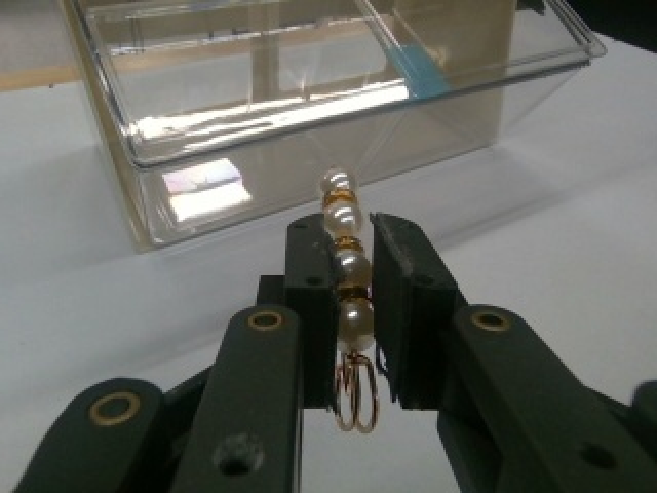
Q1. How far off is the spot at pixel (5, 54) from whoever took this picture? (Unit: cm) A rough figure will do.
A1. I'd say 199 cm.

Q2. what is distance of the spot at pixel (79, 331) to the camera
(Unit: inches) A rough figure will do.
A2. Its depth is about 8 in.

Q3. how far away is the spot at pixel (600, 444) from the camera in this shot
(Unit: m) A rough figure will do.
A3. The camera is 0.05 m from the spot at pixel (600, 444).

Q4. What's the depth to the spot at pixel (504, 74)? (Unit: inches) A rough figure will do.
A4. Roughly 9 in from the viewpoint.

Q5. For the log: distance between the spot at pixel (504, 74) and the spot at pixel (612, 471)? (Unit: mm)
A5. I get 219 mm.

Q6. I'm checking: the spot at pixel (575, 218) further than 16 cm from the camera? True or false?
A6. True.

